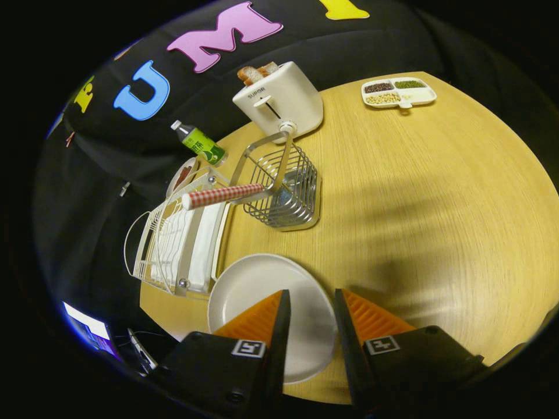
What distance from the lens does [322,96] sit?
0.447m

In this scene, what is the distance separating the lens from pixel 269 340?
2.89 inches

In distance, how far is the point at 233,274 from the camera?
25.2 cm

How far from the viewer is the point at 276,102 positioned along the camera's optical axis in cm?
28.9

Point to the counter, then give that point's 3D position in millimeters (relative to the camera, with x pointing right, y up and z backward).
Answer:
(428,233), at (146, -26, -145)

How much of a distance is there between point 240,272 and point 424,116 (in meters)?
0.417

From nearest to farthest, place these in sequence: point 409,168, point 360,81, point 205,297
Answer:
point 409,168, point 205,297, point 360,81

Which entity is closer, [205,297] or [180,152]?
[205,297]

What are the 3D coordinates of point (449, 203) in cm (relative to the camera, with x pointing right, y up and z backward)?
(17.8, 1.0, -14.3)

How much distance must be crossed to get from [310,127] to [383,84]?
0.226 m

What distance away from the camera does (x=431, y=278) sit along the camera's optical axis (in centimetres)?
12.1

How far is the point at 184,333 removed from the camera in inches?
11.22

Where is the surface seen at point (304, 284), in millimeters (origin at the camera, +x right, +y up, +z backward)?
(25, -94, -191)

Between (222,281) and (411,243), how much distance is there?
0.810 feet

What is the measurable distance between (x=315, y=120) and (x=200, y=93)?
20.59 inches

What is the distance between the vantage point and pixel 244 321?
93mm

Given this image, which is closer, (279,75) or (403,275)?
(403,275)

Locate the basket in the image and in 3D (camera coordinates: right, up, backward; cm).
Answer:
(286, 191), at (0.7, 2.1, -19.5)

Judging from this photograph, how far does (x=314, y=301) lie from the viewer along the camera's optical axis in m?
0.174
